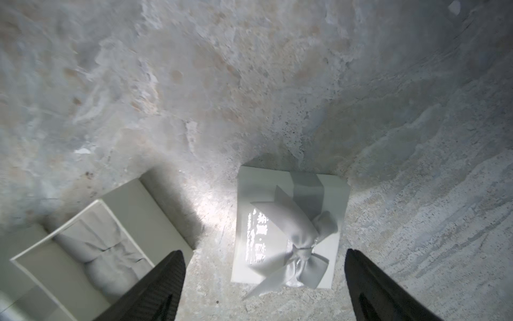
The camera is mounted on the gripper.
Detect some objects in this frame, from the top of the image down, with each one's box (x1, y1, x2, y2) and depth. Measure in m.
1. gift box lid: [231, 166, 350, 288], 0.122 m
2. open white box: [11, 179, 192, 321], 0.133 m

